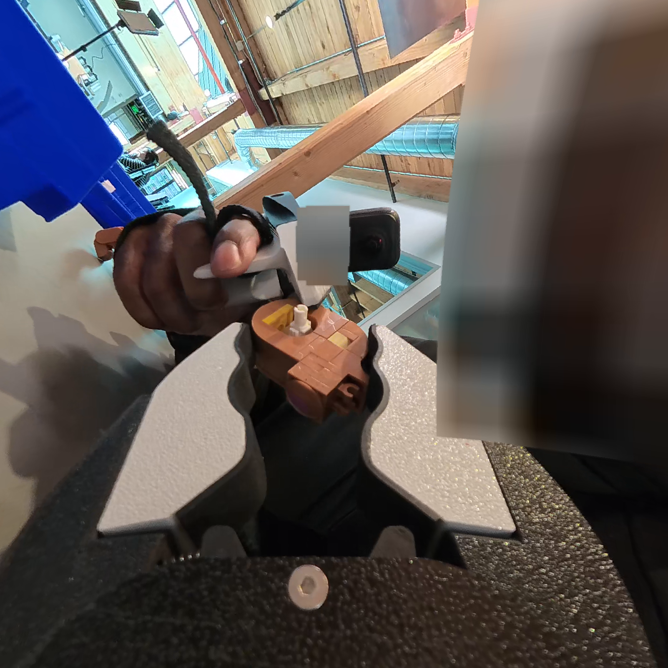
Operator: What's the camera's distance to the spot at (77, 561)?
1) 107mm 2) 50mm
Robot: 2)
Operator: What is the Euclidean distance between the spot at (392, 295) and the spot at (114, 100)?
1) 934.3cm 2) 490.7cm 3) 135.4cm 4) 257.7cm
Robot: 2)
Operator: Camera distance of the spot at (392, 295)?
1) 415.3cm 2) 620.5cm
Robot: 1)
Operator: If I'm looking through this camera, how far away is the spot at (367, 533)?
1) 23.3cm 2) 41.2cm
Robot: 1)
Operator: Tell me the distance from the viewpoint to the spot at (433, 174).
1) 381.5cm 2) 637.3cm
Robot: 1)
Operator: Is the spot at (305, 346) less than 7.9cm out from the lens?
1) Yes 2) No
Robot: 2)
